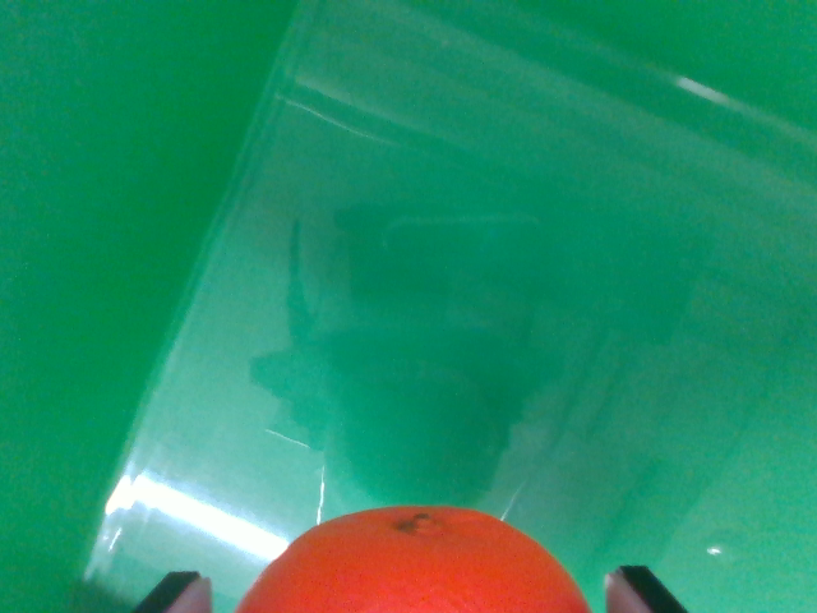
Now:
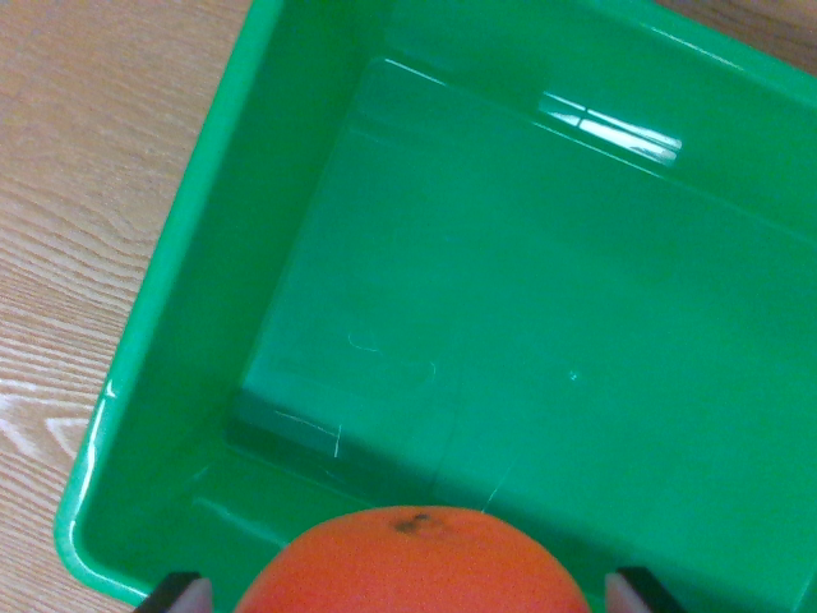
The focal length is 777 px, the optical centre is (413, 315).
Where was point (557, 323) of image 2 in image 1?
[680, 453]
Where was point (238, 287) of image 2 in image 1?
[15, 426]
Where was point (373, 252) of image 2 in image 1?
[332, 320]
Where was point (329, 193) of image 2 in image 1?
[248, 209]
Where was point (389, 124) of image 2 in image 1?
[362, 76]
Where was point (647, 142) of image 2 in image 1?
out of view
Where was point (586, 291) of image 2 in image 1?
[737, 394]
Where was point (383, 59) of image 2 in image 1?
out of view
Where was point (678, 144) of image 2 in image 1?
out of view
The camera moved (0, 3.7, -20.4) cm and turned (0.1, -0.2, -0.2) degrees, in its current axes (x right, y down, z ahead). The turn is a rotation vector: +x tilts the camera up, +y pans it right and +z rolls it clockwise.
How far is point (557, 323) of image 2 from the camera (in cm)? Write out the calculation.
Match in image 1: (680, 453)
Lens distortion: small
With the camera's turn undone = (680, 453) rotated by (-0.1, 0.2, 0.2) degrees = (683, 456)
Disparity in y = 456 − 323 = 133 px
Pixels from centre = 456 − 315 = 141 px
Depth = (focal length × move down − pixels from centre × move ahead) / disparity = (777 × 3.7 − 141 × (-20.4)) / 133 = (2874.9 − (-2876.4)) / 133 = 5751.3 / 133 = 43.2 cm
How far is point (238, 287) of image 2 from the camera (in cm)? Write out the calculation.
Match in image 1: (15, 426)
Lens distortion: small
With the camera's turn undone = (15, 426) rotated by (-0.1, 0.2, 0.2) degrees = (18, 426)
Disparity in x = 18 − 238 = -220 px
Pixels from centre = 18 − 413 = -395 px
Depth = (focal length × move right − pixels from centre × move ahead) / disparity = (777 × 0 − (-395) × (-20.4)) / (-220) = (0 − 8058) / (-220) = -8058 / (-220) = 36.6 cm
